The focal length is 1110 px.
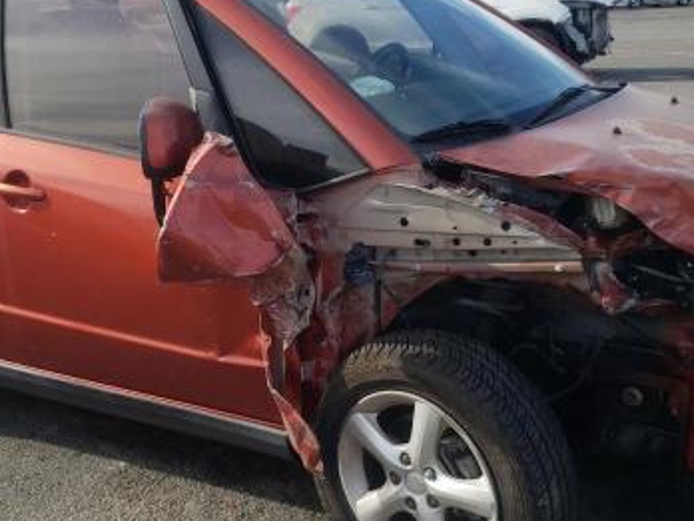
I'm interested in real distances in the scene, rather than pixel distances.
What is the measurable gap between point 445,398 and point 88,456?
169cm

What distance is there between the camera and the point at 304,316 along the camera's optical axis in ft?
10.0

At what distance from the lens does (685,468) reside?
3061 millimetres

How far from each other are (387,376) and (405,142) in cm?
66

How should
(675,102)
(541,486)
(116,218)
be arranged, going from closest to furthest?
(541,486) < (116,218) < (675,102)

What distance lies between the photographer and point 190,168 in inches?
115

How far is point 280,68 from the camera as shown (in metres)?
3.18

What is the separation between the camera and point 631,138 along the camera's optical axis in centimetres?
326

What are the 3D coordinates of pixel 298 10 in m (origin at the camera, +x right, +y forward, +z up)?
(-0.15, 3.48, 0.78)

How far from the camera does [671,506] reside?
3.51 meters

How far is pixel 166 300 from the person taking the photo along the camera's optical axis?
330 centimetres

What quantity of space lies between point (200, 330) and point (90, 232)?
1.55 ft

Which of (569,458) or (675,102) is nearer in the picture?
(569,458)

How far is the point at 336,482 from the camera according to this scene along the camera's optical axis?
3.17 m

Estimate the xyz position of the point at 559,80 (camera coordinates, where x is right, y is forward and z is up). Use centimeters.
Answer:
(77, 403, 65)

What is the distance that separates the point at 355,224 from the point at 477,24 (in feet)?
4.82

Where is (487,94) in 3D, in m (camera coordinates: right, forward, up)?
(0.46, 3.64, 0.54)

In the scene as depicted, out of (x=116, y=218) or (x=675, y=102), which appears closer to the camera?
(x=116, y=218)

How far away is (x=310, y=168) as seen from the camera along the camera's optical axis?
3114 millimetres

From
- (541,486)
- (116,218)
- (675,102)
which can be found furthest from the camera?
(675,102)

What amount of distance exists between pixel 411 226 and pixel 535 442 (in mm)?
643

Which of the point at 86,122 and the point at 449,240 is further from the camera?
the point at 86,122

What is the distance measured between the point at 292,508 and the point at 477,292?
39.5 inches
